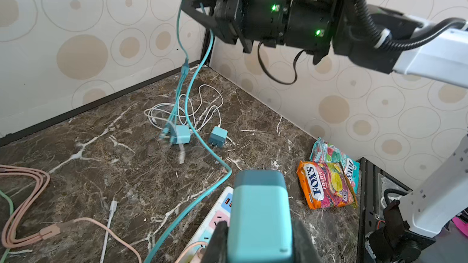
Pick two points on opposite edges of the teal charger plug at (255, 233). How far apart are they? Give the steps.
Physical size ~ 2.5 cm
Endpoints: (228, 233), (292, 233)
Size in pixels = 292 - 228 = 64 px
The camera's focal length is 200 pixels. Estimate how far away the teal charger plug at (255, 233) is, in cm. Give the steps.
Distance = focal length * physical size / size in pixels = 200 * 2.5 / 64 = 7.8 cm
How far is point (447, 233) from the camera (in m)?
0.637
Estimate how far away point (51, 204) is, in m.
0.341
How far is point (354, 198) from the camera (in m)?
0.568
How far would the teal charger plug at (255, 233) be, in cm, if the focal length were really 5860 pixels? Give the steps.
Distance = focal length * physical size / size in pixels = 5860 * 2.5 / 64 = 228.9 cm
